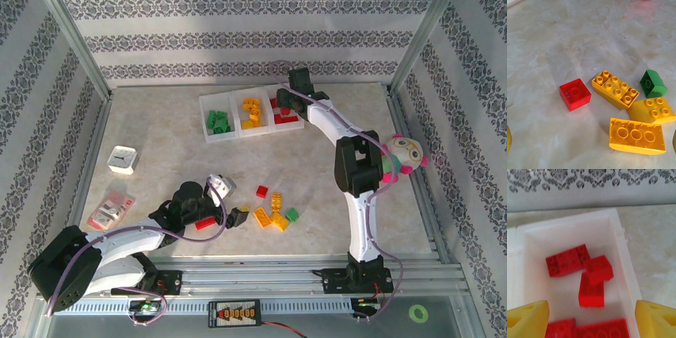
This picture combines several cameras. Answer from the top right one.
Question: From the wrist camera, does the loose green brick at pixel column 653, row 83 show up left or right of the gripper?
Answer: right

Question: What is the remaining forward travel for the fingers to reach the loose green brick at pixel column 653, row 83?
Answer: about 0.136m

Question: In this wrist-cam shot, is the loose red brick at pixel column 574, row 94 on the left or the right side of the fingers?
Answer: left

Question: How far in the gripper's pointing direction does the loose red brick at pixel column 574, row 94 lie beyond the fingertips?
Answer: about 0.115m

